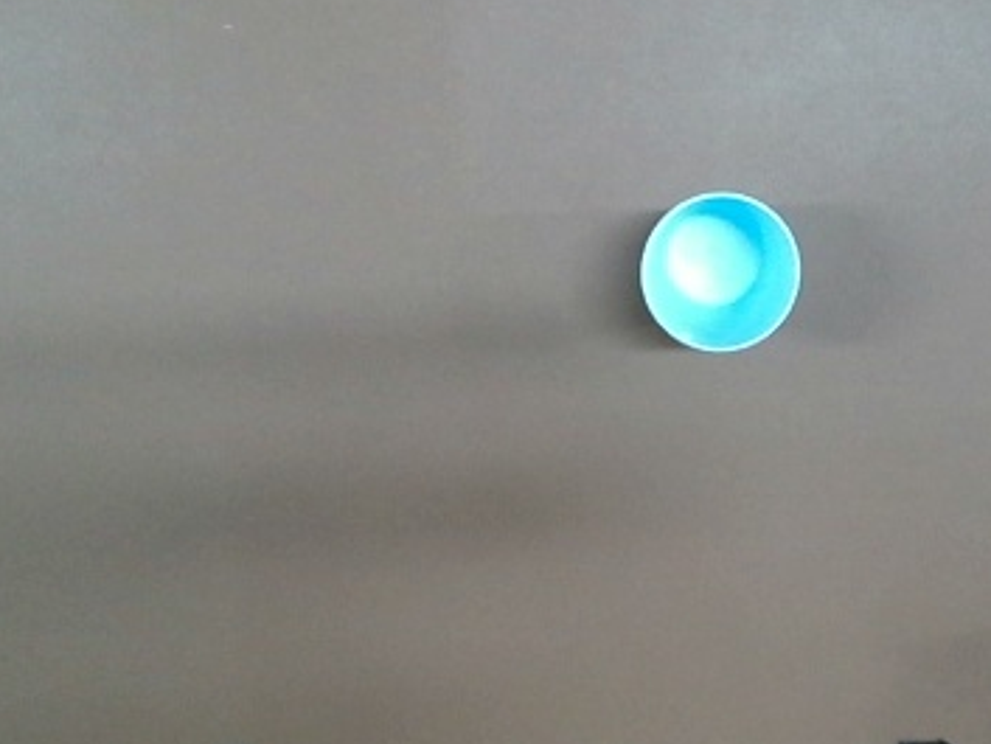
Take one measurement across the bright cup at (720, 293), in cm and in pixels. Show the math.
Real size ≈ 8.2 cm
Opposite edges: (720, 195), (720, 352)
Size in the image = 352 − 195 = 157 px
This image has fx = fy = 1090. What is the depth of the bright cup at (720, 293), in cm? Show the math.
Distance = focal length × real size ÷ size in the image = 1090 × 8.2 ÷ 157 = 56.9 cm
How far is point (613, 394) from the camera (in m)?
0.621
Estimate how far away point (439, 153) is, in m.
0.597
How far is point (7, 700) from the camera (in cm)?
66.0
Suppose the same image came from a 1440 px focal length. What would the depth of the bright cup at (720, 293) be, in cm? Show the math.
Distance = focal length × real size ÷ size in the image = 1440 × 8.2 ÷ 157 = 75.2 cm
